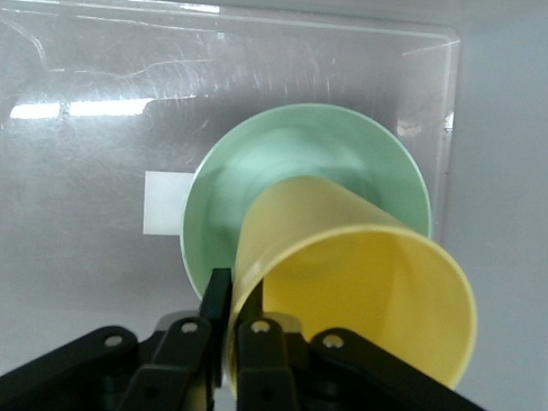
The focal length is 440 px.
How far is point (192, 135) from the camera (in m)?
0.24
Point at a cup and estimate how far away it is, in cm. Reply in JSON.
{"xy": [335, 263], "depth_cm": 21.1}
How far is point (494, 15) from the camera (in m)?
0.22
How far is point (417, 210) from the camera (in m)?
0.21
